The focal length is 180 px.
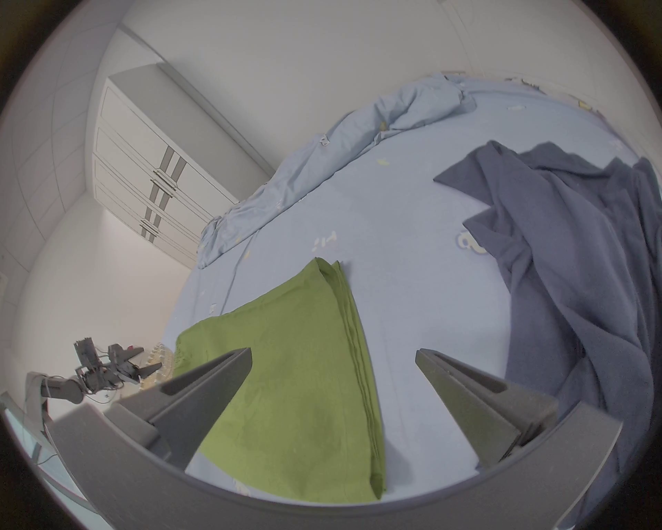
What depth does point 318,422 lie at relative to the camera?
13.6 cm

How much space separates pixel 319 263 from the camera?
0.228 meters

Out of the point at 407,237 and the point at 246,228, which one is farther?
the point at 246,228

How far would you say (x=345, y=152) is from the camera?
437mm

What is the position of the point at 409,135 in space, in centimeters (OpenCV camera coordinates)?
(19.4, -31.9, 35.9)

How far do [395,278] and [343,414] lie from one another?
14.5cm

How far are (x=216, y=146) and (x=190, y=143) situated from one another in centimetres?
21.8

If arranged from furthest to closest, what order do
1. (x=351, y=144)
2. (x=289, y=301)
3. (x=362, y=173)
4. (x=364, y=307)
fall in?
(x=351, y=144), (x=362, y=173), (x=289, y=301), (x=364, y=307)

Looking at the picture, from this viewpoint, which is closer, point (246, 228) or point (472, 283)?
point (472, 283)

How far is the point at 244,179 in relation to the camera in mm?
1217

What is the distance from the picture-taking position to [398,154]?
0.332m

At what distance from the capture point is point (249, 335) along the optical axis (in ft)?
0.864

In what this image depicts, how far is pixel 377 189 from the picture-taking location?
30.3 centimetres

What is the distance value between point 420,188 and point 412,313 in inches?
7.52

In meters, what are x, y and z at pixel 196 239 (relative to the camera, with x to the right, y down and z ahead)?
(-1.336, -0.251, 1.513)

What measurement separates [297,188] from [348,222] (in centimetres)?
27.6

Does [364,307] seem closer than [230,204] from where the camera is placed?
Yes

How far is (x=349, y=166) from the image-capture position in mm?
436

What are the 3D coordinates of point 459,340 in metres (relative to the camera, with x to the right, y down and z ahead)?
(0.106, 0.061, 0.120)

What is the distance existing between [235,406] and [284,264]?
25.3 centimetres

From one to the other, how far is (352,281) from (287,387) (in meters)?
0.148

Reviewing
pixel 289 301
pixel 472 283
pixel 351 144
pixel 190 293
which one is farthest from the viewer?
pixel 190 293

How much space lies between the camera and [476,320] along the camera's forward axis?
119 millimetres
